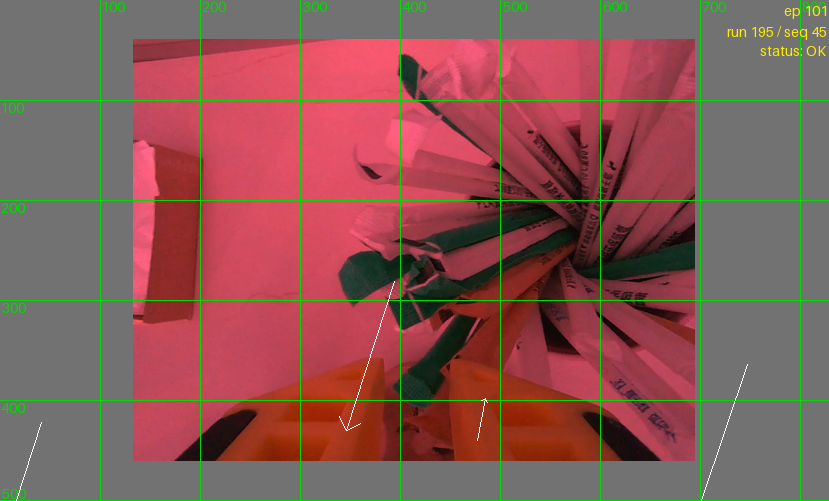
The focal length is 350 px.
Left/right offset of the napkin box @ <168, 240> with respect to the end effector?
Left 28.5 cm
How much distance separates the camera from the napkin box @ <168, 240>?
39.4 cm
